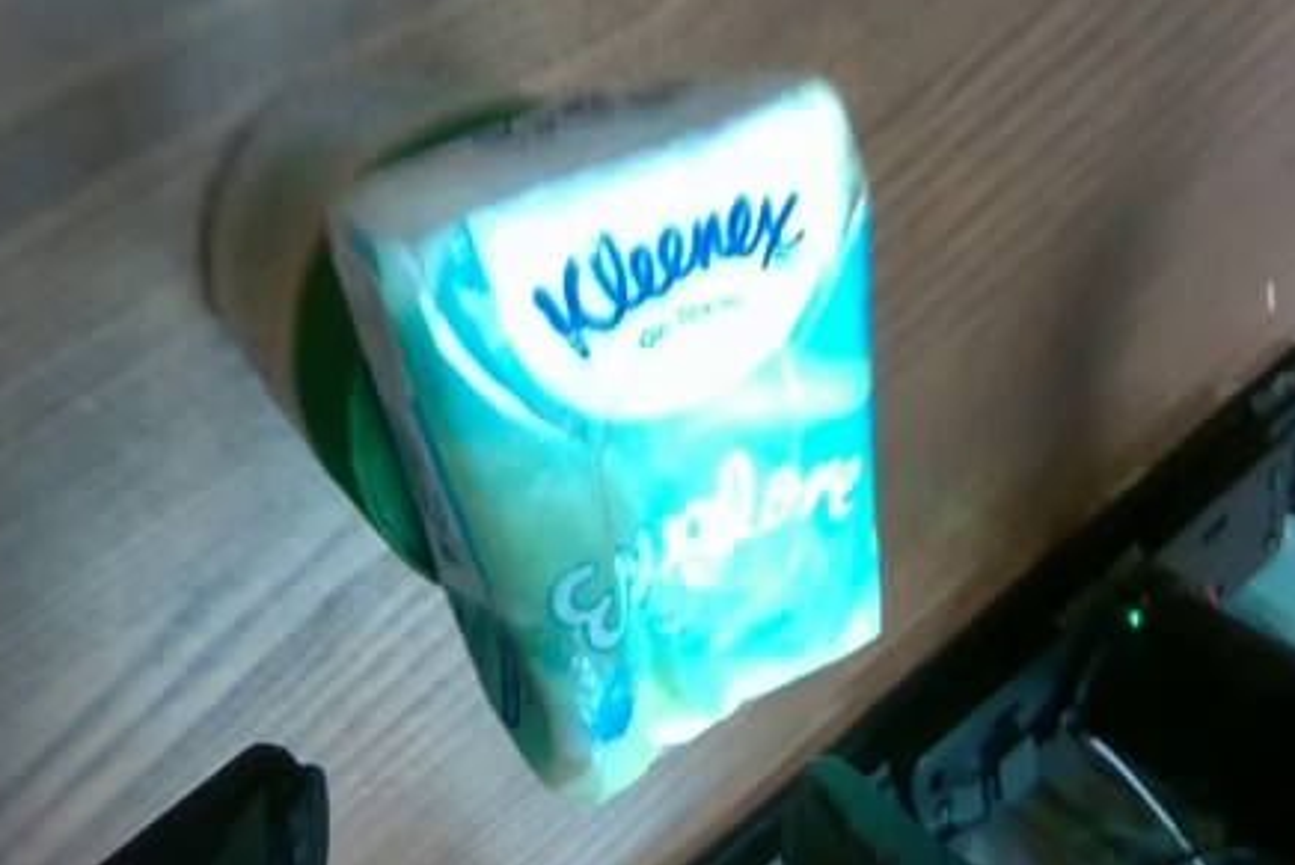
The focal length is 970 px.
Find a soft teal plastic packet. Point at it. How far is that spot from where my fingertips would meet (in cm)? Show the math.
Where the fingertips would meet: pixel (537, 799), depth ≈ 9.5 cm
Soft teal plastic packet: pixel (598, 260), depth ≈ 8.5 cm
Ahead = object depth - fingertip depth = 8.5 - 9.5 = -1.0 cm
Right of the fingertips ≈ 0.6 cm
Down from the fingertips ≈ -5.1 cm
Total distance = √(ahead² + right² + down²) = √((-1.0)² + 0.6² + (-5.1)²) = 5.2 cm
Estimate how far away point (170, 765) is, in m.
0.216
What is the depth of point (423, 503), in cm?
10.1
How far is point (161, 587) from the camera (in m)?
0.197
